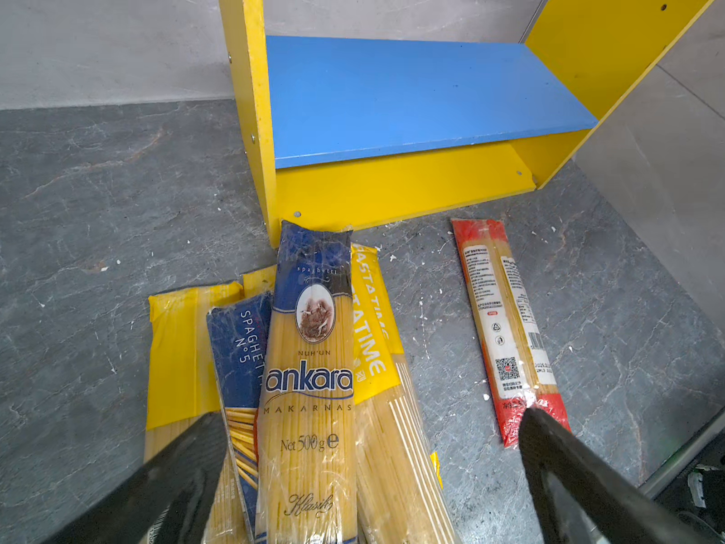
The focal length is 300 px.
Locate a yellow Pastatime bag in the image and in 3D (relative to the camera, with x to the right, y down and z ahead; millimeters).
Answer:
(377, 339), at (16, 64, 317)

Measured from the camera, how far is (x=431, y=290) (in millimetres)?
423

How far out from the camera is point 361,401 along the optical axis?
288 millimetres

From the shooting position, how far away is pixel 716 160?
1.588ft

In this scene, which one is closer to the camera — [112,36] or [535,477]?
[535,477]

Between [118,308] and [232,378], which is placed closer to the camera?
[232,378]

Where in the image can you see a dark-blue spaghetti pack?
(241, 339)

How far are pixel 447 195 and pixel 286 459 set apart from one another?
415 millimetres

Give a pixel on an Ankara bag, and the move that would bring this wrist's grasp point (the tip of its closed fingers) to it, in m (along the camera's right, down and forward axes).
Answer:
(311,377), offset (-0.046, 0.037, 0.171)

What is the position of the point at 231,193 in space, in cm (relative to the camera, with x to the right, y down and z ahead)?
(-18.4, -10.5, 43.3)

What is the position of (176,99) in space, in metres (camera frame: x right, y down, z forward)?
(-0.303, -0.264, 0.500)

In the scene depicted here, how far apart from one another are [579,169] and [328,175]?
0.546 metres

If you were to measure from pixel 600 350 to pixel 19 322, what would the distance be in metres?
0.695

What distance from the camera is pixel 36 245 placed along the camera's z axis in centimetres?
35.4

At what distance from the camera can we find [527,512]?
0.322m

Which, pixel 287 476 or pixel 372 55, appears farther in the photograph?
pixel 372 55

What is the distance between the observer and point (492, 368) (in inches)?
14.54

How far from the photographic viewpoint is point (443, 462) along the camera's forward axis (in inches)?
12.98

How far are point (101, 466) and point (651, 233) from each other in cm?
90.0

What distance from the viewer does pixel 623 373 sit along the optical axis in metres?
0.419
